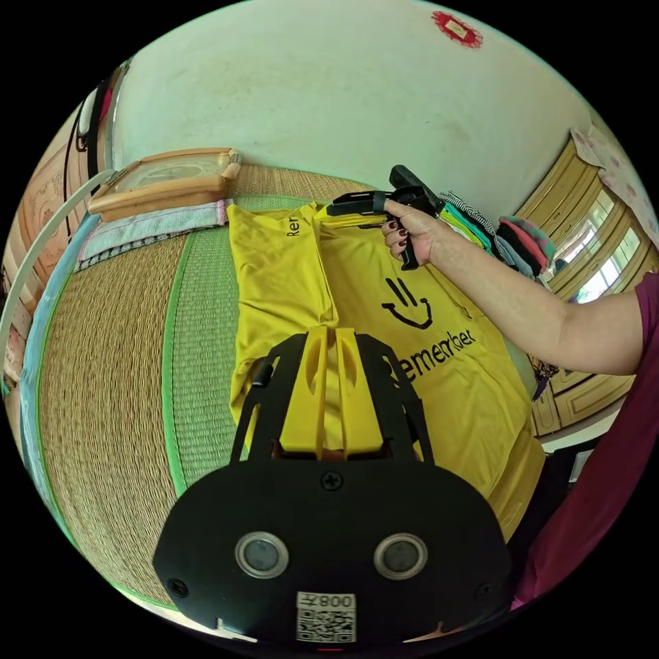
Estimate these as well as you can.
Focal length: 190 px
- Pixel column 343, row 244 or pixel column 279, row 290, farther from camera?
- pixel column 343, row 244
- Pixel column 269, row 165 or pixel column 461, row 384, farther from camera?
- pixel column 269, row 165
- So how far away from us is pixel column 378, row 327 in this picture? Round it.
- 34 centimeters
- Please tell me the depth of pixel column 197, row 268 as seen from the camera. Round it.
- 27 centimeters
